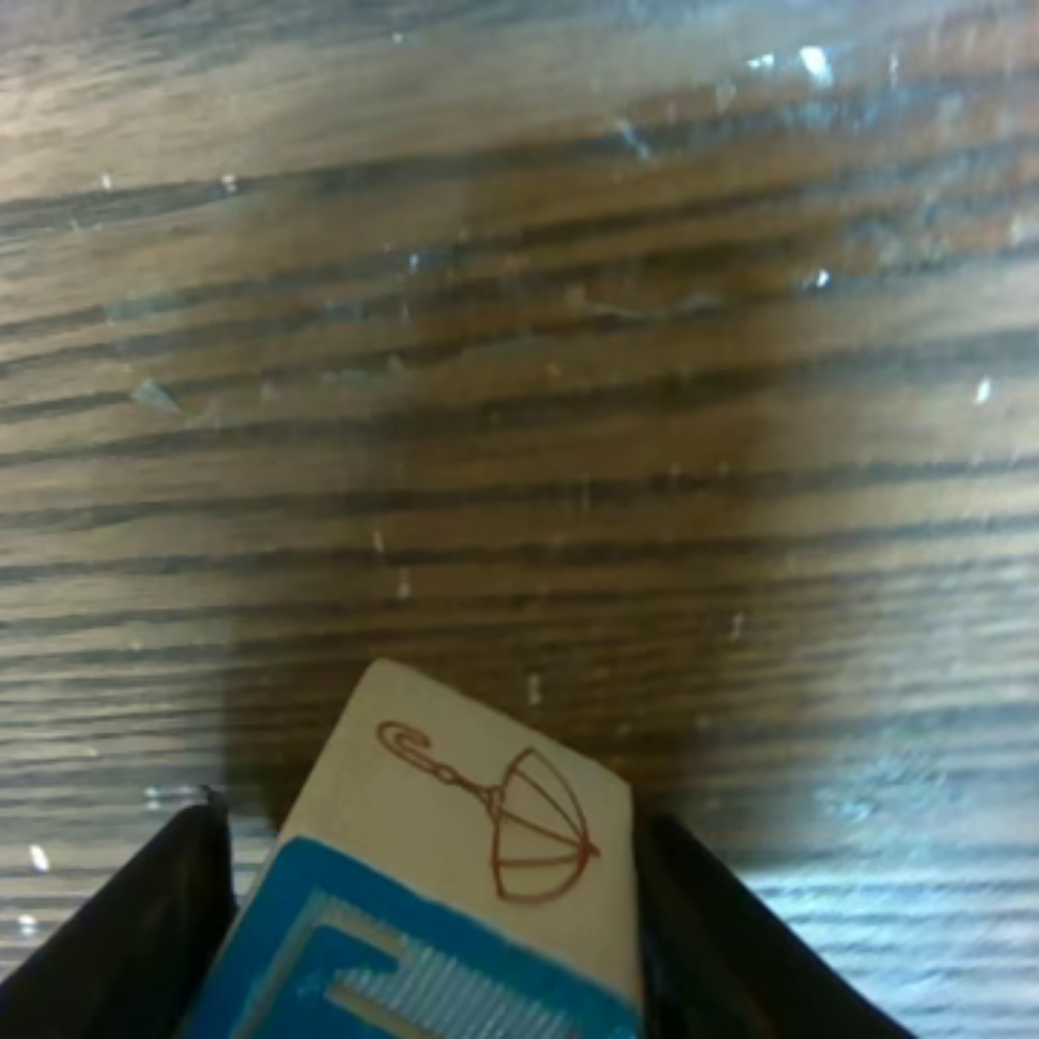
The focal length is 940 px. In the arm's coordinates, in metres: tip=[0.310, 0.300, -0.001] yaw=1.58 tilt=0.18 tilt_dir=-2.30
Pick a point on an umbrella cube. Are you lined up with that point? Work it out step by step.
Umbrella cube: at (477, 795)
Going straight down, the gripper lands at: (450, 859)
Offset right in the picture ≈ 0.003 m
Offset up in the picture ≈ 0.012 m
Picture right, in the arm's axes = (cos(yaw), sin(yaw)) = (cos(1.58), sin(1.58)) = (-0.009, 1.000)
Picture up, in the arm's axes = (-sin(yaw), cos(yaw)) = (-1.000, -0.009)
Move = offset right · picture right + offset up · picture up = 0.003 · (-0.009, 1.000) + 0.012 · (-1.000, -0.009) = (-0.012, 0.003) m
Goal = tip + move = (0.310, 0.300) + (-0.012, 0.003) = (0.298, 0.303) m
Distance to move = √((-0.012)² + 0.003²) = 0.012 m
Lined up (within 0.02 m)? 0.012 < 0.02, so yes
